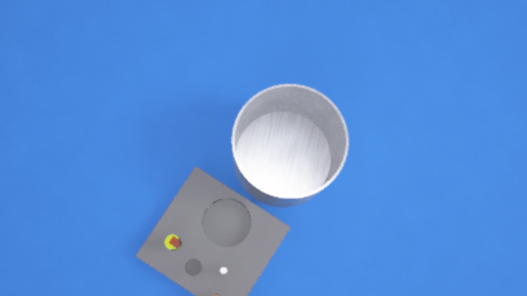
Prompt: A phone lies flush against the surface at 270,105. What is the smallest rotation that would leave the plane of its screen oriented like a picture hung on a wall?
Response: 1 degree

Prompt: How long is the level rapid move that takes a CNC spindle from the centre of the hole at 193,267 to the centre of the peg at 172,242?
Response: 3.0 cm

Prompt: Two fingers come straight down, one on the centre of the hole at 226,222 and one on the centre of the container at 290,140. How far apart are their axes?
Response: 8.7 cm

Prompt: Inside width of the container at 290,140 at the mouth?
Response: 9.8 cm

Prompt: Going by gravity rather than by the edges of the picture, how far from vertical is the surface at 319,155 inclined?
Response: 90 degrees

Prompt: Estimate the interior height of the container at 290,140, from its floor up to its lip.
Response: 7.5 cm

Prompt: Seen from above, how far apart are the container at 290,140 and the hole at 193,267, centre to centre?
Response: 14.1 cm

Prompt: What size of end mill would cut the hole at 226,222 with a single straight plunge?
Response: 4.8 cm

